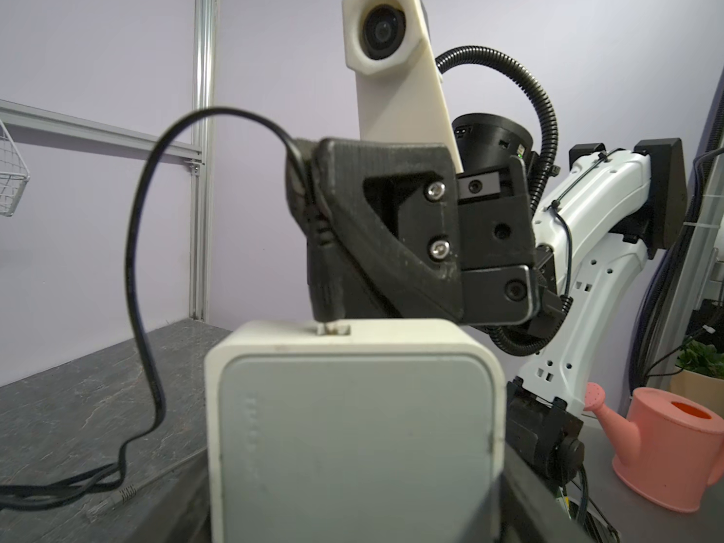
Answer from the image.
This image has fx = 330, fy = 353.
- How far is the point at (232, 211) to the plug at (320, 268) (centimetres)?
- 83.5 centimetres
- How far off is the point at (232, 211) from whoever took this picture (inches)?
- 32.8 inches
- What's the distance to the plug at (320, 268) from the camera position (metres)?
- 0.078 metres
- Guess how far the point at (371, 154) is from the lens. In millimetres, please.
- 91 millimetres
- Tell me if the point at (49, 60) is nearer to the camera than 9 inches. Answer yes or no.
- No
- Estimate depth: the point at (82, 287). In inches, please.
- 23.7 inches
